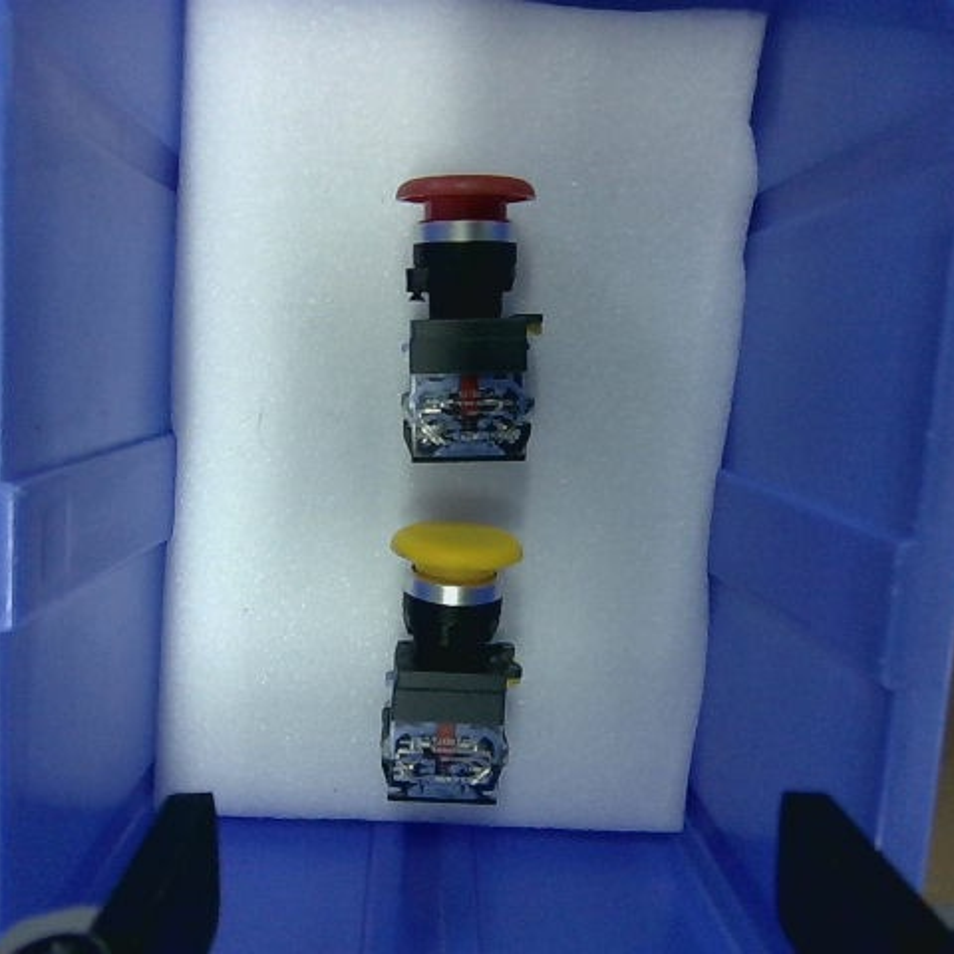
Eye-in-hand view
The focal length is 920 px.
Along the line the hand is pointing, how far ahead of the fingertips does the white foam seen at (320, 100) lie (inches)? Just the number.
5.1

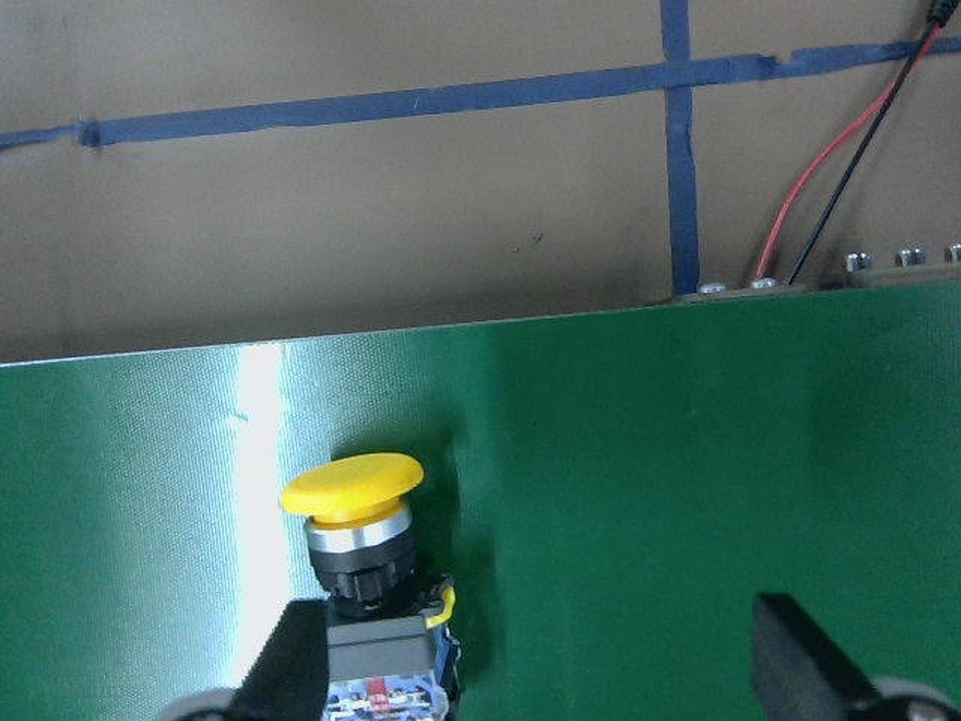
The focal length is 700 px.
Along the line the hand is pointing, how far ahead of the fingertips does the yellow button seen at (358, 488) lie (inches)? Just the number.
1.3

